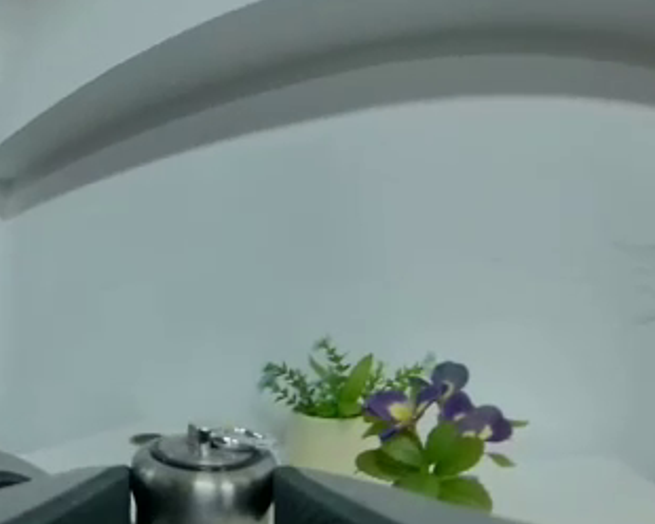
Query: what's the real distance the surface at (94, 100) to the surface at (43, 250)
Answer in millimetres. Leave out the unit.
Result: 438
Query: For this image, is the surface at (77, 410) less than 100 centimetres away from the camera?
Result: Yes
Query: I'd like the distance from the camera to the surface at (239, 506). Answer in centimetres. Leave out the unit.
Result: 7.8
